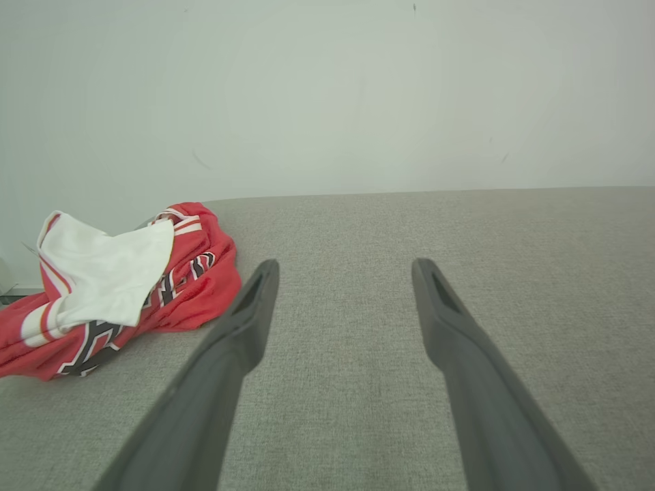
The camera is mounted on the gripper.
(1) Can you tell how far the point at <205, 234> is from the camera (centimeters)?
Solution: About 34.0 cm
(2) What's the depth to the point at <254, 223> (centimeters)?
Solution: About 41.8 cm
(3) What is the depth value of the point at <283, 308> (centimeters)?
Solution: About 27.0 cm
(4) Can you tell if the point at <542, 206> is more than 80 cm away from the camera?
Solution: No
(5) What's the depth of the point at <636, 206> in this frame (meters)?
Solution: About 0.384 m
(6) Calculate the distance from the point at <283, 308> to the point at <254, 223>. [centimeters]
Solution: About 17.6 cm
